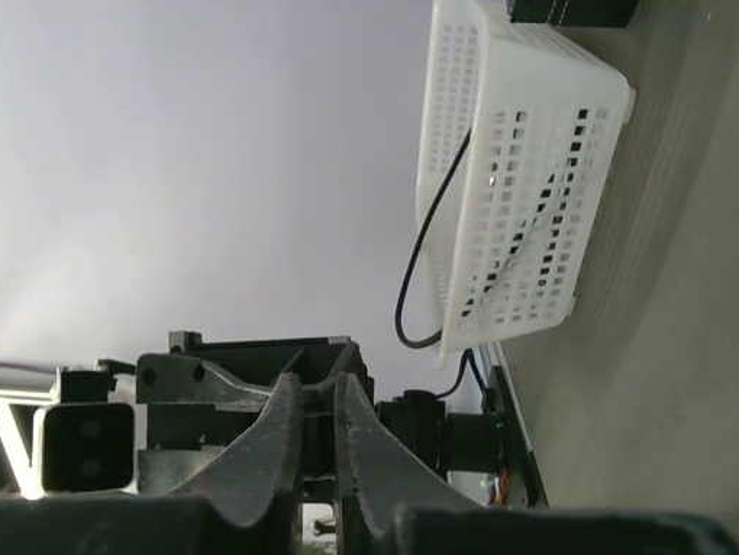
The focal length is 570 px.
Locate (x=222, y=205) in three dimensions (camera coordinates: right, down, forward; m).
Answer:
(-0.212, -0.104, 0.812)

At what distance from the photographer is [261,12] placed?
0.691 metres

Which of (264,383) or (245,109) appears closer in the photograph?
(264,383)

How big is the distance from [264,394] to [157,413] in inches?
3.65

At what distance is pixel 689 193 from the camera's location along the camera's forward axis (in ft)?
0.995

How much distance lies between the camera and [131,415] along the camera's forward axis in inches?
10.78

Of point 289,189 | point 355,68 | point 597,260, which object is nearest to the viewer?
point 597,260

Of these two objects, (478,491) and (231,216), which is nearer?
(478,491)

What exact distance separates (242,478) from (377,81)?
2.325 ft

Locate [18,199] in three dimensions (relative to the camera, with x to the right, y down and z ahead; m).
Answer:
(-0.516, -0.115, 0.807)

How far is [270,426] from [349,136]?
69.7cm

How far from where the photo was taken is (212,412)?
248 millimetres

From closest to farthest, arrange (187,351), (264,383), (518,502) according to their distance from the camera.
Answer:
(264,383)
(187,351)
(518,502)

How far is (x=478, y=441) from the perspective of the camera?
587 millimetres

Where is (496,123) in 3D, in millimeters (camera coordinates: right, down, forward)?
(75, -91, 346)

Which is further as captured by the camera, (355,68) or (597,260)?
(355,68)

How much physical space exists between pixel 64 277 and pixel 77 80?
0.311 metres

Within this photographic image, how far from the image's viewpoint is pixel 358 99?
2.434 feet

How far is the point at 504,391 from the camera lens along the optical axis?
631 millimetres

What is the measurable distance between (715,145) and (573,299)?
0.611ft

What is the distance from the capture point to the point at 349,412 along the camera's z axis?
0.360 feet

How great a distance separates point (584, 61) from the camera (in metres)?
0.363

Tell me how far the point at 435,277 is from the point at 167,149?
17.12 inches
